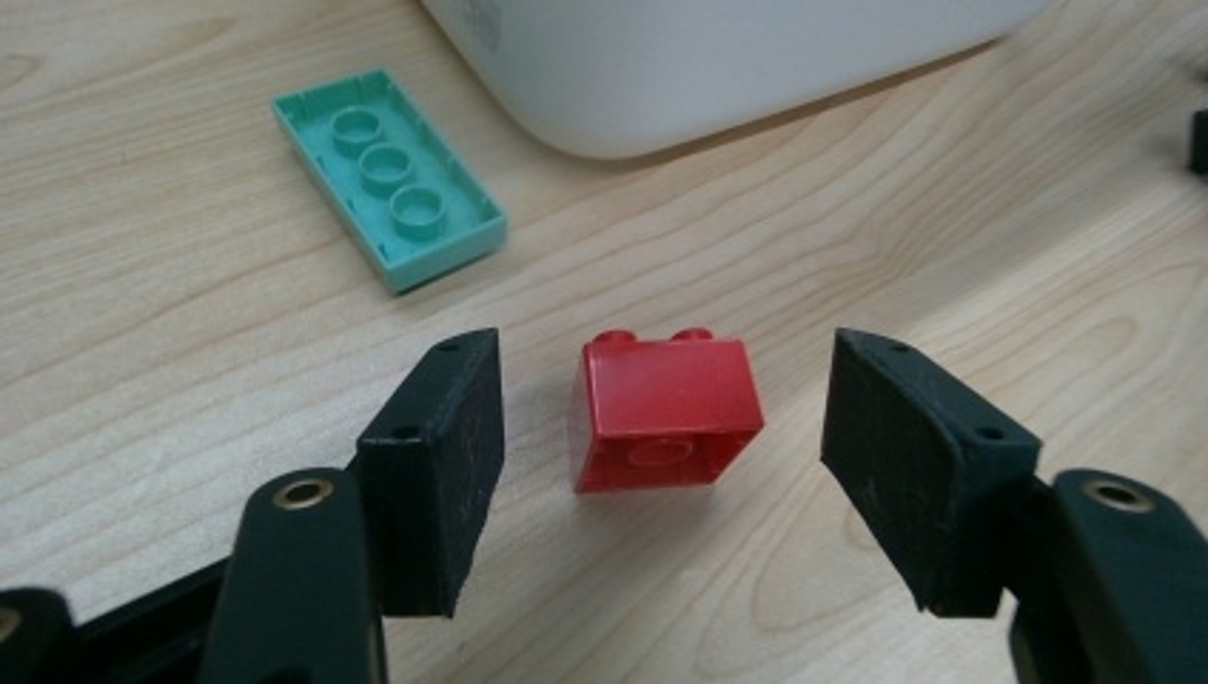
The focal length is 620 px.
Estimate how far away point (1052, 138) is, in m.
0.230
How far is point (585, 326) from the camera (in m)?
0.154
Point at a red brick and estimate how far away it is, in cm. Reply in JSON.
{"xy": [662, 411], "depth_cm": 11.0}
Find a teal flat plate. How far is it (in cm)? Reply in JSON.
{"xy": [388, 175], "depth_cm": 15.9}
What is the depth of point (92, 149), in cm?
15.8
